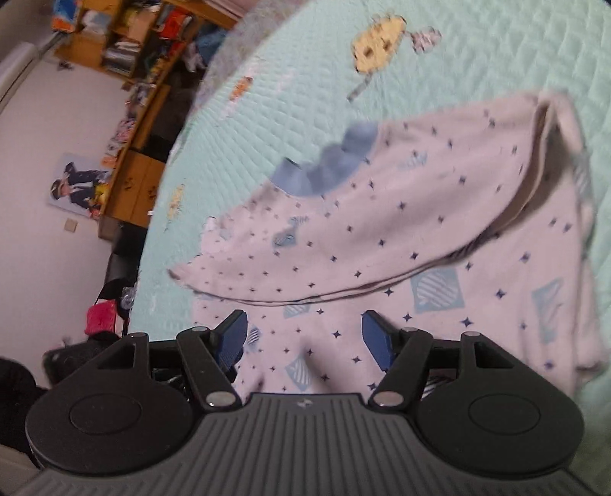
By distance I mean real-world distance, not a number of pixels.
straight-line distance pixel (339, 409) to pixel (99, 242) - 216 cm
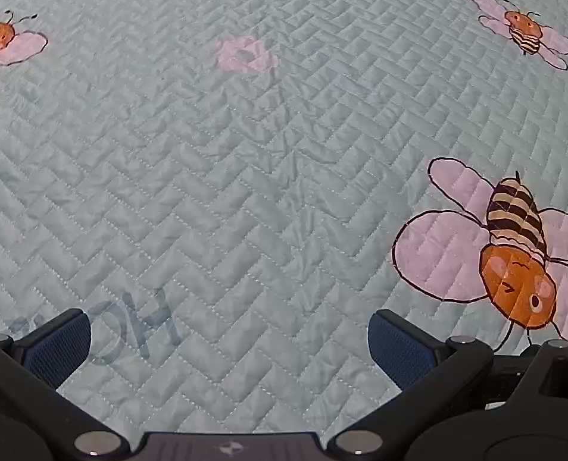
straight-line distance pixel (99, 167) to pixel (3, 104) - 12 cm
